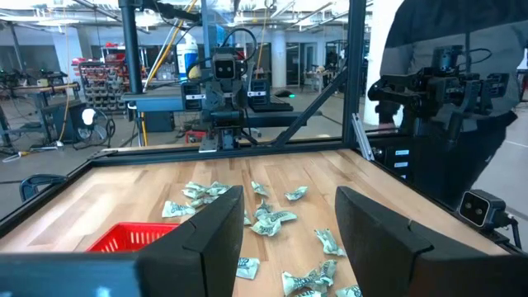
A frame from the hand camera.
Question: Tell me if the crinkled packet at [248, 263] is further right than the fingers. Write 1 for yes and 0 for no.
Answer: 0

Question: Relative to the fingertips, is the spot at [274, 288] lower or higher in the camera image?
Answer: In the camera image, the spot at [274, 288] appears lower than the fingertips.

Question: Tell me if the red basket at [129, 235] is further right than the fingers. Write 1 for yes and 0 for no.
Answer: 0

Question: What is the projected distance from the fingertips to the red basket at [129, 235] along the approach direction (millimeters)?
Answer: Around 178 mm to go.

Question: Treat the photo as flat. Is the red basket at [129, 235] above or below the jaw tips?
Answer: In the photo, the red basket at [129, 235] is below the jaw tips.

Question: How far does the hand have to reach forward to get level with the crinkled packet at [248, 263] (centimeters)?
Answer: Around 14.0 cm forward.

